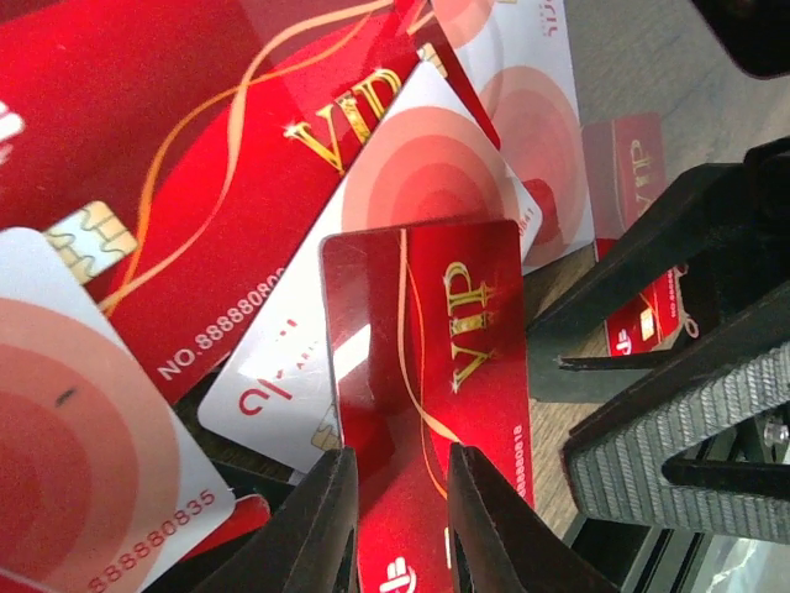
(1) Suppose the red VIP credit card at pixel (179, 135) is rotated so it points at the white card at pixel (428, 166). Does it then point right or left in the camera's view?
Solution: right
(2) To shift a digital zoom from framing the white card at pixel (428, 166) to framing the red VIP credit card at pixel (179, 135), which horizontal direction must the view pan in the image, right or left?
Solution: left
